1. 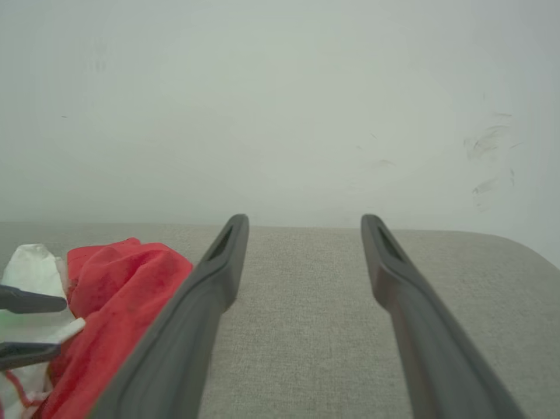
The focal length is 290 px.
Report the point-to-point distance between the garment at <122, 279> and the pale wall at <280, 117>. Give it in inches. 15.8 in
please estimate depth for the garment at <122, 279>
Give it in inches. 9.5 in
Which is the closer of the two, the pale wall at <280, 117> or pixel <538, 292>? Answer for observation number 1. Pixel <538, 292>
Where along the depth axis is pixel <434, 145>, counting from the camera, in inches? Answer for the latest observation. 20.6 in
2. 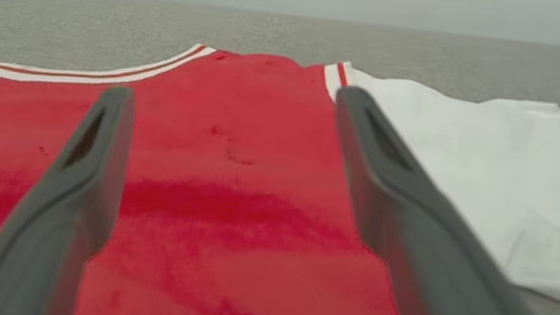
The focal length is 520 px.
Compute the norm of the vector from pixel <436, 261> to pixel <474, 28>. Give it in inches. 21.4 in
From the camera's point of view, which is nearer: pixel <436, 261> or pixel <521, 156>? Pixel <436, 261>
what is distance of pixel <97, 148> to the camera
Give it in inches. 3.4 in
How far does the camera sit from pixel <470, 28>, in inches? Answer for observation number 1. 17.3 in
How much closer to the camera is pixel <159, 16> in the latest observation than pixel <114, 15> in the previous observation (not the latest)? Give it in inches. 4.7 in
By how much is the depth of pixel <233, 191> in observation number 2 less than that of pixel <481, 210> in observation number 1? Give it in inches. 13.4 in
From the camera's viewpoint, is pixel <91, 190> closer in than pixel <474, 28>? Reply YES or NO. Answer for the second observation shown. YES
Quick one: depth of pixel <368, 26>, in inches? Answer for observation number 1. 18.2 in
